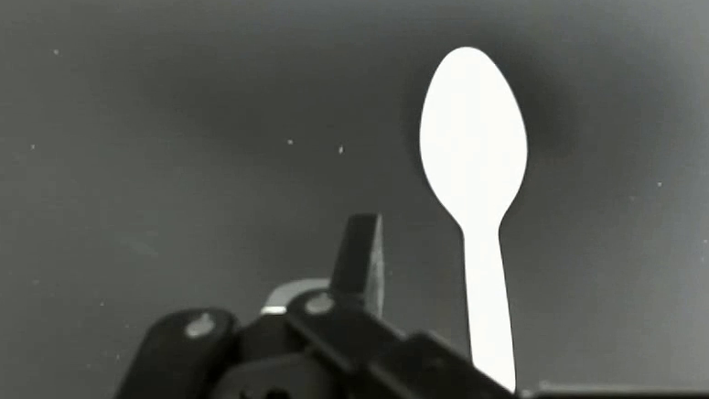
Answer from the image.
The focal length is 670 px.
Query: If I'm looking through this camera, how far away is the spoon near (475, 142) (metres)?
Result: 0.199m
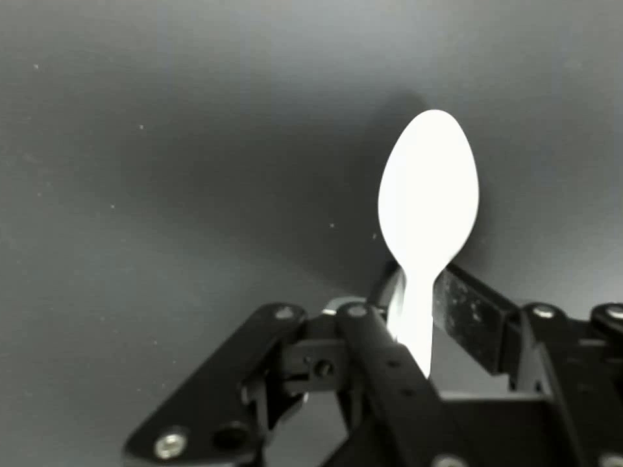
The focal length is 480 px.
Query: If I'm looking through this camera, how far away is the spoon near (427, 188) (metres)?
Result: 0.153m
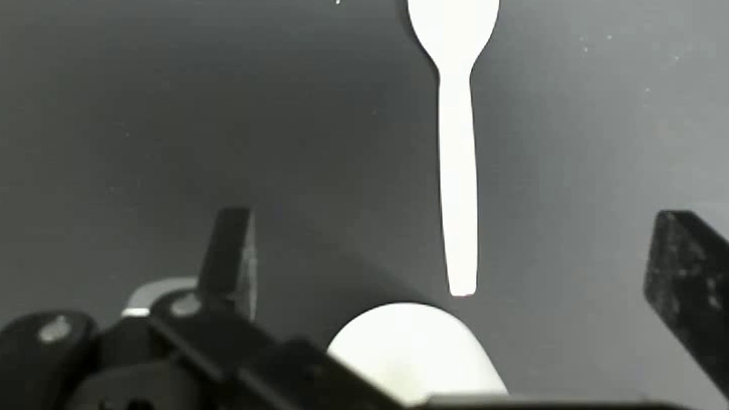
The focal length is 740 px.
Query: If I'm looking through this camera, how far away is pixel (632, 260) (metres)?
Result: 0.302m
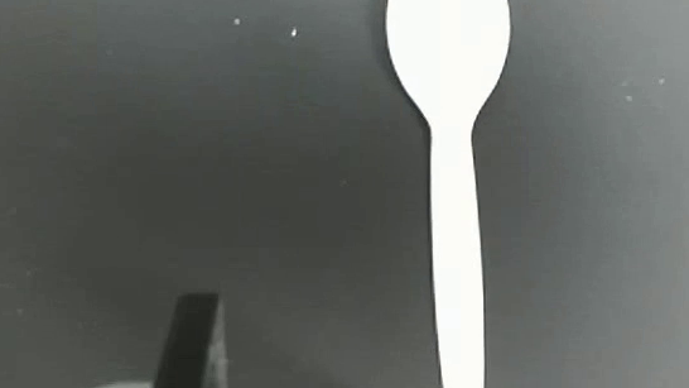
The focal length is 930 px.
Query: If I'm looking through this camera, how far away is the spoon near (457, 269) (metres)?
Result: 0.264m
